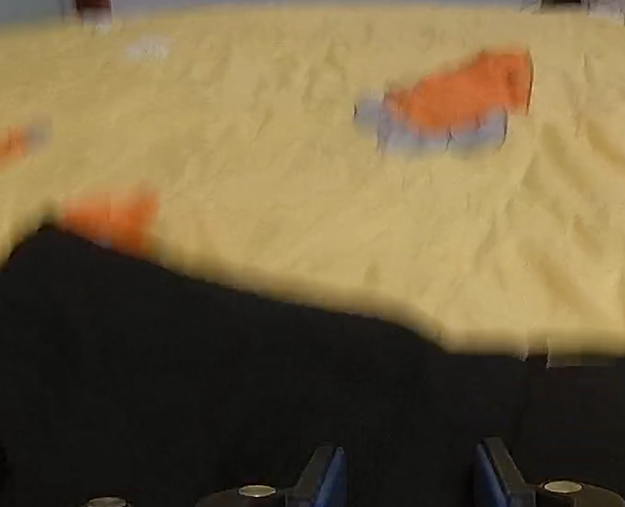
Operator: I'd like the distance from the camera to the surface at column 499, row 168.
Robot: 34.3 centimetres
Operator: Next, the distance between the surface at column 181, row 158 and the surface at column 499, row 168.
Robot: 18.4 centimetres
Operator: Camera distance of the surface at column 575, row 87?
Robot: 43.6 centimetres
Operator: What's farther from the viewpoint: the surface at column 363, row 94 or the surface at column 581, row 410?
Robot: The surface at column 363, row 94
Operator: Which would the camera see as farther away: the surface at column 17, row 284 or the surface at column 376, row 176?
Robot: The surface at column 376, row 176
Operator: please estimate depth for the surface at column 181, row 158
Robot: 40.1 centimetres
